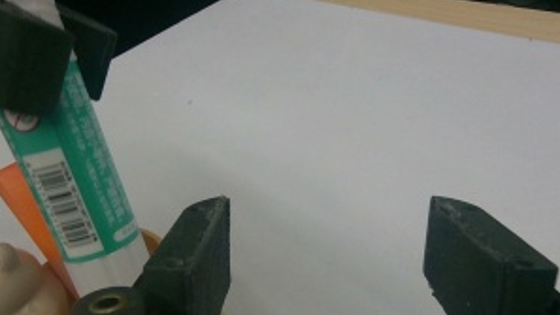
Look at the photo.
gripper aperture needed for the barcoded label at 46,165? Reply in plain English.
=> It measures about 0.011 m.
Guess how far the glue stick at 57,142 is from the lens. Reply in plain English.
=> 0.110 m from the camera.
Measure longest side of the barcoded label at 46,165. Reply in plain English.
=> I'd put the barcoded label at 46,165 at 0.034 m.
